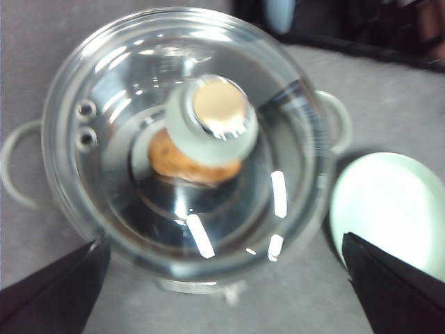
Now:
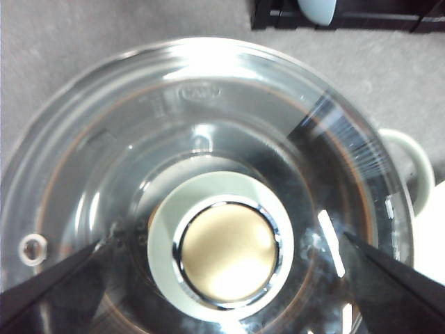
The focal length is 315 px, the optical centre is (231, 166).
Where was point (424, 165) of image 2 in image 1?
[344, 119]
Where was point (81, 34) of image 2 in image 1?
[100, 17]
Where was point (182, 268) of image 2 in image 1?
[192, 114]
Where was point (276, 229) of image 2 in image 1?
[248, 105]
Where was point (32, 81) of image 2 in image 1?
[57, 44]
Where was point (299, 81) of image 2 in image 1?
[266, 49]
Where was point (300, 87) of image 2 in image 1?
[266, 54]
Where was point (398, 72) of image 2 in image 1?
[337, 80]
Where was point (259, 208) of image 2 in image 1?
[239, 91]
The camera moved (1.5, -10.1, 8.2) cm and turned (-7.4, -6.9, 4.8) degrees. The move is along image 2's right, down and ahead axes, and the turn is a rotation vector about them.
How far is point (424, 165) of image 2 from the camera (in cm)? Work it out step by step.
In image 1: (344, 119)
Lens distortion: small
Corrected for the turn = (344, 119) rotated by (7.4, 6.9, -4.8) degrees = (387, 61)
Parallax in y = 61 - 165 = -104 px
Pixels from centre = 61 - 166 = -105 px
Depth = (focal length * move down - pixels from centre * move ahead) / parallax = (315 * (-10.1) - (-105) * 8.2) / (-104) = (-3181.5 - (-861)) / (-104) = -2320.5 / (-104) = 22.3 cm
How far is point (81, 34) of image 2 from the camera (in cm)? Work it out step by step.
In image 1: (100, 17)
Lens distortion: small
Corrected for the turn = (100, 17) rotated by (7.4, 6.9, -4.8) degrees = (121, -17)
Parallax in y = -17 - 34 = -51 px
Pixels from centre = -17 - 166 = -183 px
Depth = (focal length * move down - pixels from centre * move ahead) / parallax = (315 * (-10.1) - (-183) * 8.2) / (-51) = (-3181.5 - (-1500.6)) / (-51) = -1680.9 / (-51) = 33.0 cm
